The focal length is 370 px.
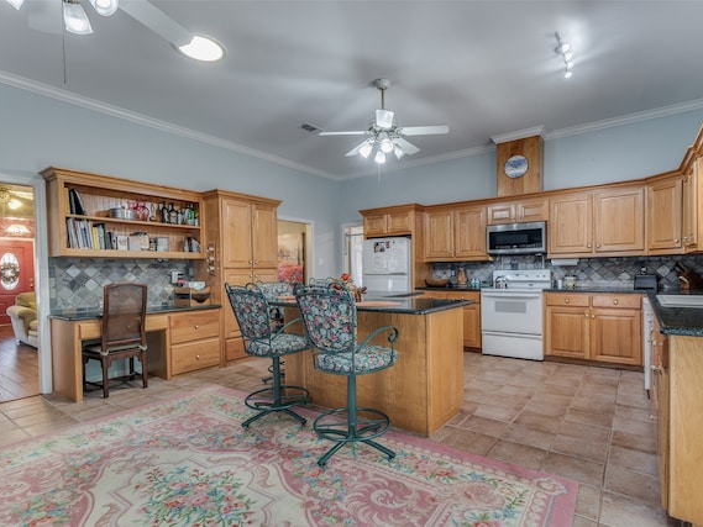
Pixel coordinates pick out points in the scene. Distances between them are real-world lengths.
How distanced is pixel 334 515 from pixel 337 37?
3.10 m

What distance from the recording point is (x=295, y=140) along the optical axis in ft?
16.7

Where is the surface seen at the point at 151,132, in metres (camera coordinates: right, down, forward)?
(-2.35, -1.55, 4.46)

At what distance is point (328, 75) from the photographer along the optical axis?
337 centimetres

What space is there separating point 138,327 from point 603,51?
192 inches

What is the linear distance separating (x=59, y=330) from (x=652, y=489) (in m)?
4.65

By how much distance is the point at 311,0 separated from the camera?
2.44 metres

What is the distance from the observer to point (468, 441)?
2407 mm

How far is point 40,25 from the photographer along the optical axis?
73.7 inches

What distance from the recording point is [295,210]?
20.5ft

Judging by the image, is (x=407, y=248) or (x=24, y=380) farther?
(x=407, y=248)

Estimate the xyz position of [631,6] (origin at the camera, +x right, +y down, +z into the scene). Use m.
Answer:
(1.92, -1.76, 2.43)

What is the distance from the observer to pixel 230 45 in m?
2.95

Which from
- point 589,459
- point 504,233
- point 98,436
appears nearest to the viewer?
point 589,459

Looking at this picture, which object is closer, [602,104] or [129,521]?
[129,521]

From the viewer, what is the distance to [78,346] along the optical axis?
3.40 metres

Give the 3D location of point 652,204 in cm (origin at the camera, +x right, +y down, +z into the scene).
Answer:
(331, -65, 390)

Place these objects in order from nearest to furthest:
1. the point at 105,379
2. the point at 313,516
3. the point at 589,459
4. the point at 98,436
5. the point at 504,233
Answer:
the point at 313,516, the point at 589,459, the point at 98,436, the point at 105,379, the point at 504,233

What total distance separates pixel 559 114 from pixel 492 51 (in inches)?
68.4

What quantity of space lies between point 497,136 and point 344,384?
3.86 m

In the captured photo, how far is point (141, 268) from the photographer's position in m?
4.39

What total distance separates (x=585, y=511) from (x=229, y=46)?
377 centimetres
